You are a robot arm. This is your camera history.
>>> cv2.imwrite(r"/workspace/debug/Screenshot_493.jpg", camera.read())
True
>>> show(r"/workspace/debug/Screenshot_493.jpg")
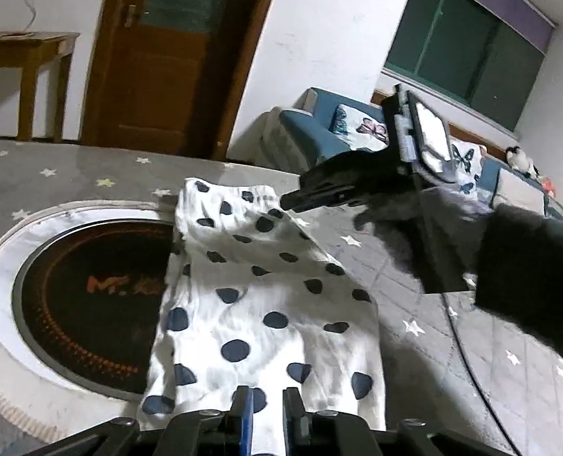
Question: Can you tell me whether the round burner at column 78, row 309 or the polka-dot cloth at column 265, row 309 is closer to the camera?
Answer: The round burner.

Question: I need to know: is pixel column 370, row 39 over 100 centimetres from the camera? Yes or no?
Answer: Yes.

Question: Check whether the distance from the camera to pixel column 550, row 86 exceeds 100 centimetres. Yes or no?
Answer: Yes.

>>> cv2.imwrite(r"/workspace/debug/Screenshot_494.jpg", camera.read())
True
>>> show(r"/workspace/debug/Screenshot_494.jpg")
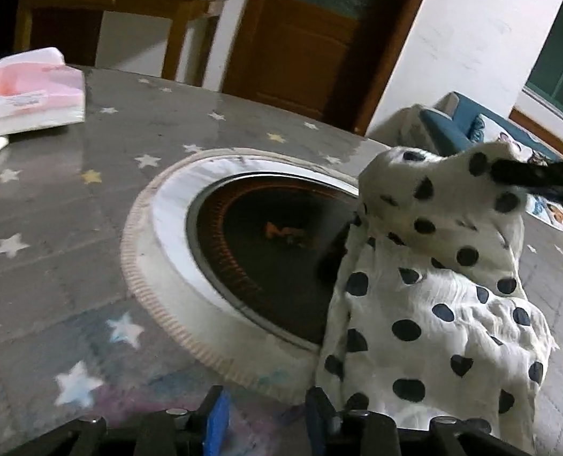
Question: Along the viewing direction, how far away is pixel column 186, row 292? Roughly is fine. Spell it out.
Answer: Twenty-four centimetres.

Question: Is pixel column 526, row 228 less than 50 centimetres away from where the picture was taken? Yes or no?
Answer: No.

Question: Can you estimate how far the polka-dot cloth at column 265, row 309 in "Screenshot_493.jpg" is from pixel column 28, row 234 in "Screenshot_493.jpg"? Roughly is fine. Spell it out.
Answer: Twenty-four centimetres.

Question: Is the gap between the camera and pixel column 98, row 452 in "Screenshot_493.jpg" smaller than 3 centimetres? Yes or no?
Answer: No.

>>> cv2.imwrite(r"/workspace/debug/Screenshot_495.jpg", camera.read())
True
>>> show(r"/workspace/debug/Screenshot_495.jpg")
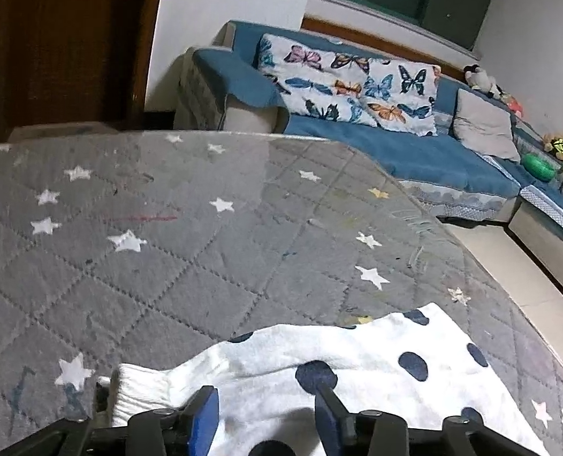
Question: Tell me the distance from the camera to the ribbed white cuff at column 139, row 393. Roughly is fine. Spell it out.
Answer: Thirteen centimetres.

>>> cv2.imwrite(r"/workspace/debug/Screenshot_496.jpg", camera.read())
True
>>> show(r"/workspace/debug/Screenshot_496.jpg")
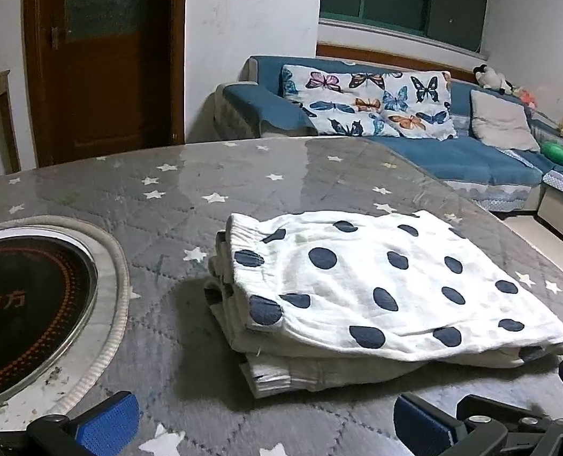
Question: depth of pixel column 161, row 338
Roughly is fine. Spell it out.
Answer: Twenty-five centimetres.

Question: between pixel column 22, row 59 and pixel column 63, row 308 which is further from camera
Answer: Pixel column 22, row 59.

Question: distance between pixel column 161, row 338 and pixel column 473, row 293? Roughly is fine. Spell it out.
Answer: Twenty-three centimetres.

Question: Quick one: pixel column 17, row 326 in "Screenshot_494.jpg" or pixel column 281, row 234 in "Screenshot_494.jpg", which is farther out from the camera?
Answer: Pixel column 281, row 234 in "Screenshot_494.jpg".

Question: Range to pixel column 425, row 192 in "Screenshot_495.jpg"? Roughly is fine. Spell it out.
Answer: One hundred eighty-one centimetres.

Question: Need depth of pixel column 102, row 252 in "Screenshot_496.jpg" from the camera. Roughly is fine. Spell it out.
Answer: Thirty-four centimetres.

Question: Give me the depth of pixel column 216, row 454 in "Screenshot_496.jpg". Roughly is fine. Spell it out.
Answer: Eighteen centimetres.

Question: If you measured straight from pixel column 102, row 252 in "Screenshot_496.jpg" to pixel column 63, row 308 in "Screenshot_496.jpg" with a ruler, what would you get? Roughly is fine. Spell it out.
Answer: Eight centimetres.

